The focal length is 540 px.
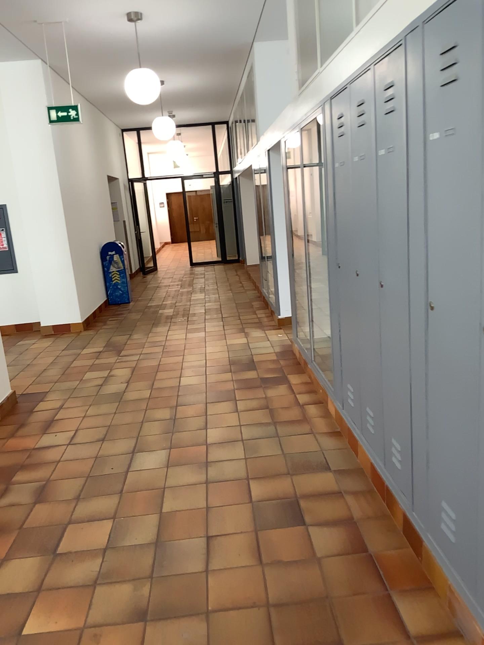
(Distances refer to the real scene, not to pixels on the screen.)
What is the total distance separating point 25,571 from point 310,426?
205 cm

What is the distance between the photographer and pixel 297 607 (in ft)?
7.05

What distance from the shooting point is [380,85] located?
7.77 ft

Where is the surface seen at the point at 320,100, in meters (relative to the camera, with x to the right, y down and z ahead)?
(0.50, -1.35, 3.38)

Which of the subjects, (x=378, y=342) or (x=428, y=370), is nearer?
(x=428, y=370)

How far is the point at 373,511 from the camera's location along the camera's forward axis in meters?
2.75

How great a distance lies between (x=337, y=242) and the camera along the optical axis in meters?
3.33

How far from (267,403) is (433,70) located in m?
2.96

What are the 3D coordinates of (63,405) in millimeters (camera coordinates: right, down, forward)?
(-1512, 767, 4555)

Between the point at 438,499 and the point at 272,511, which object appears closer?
the point at 438,499

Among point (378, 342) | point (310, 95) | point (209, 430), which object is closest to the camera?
point (378, 342)

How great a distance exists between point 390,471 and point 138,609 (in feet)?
4.41

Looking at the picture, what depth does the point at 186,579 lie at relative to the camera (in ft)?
7.73

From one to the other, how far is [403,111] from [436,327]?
0.85 metres

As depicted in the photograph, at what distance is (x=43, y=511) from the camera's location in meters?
2.98

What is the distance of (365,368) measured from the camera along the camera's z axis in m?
2.99

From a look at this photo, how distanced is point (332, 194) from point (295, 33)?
1715 millimetres

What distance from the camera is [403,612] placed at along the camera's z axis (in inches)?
81.6

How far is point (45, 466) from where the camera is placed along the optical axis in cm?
350

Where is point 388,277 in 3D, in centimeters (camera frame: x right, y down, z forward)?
(67, -17, 245)

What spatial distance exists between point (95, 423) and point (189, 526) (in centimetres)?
166

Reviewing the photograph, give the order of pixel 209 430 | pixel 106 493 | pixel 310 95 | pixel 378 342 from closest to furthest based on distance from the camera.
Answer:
pixel 378 342
pixel 106 493
pixel 310 95
pixel 209 430

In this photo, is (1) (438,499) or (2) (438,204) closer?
(2) (438,204)
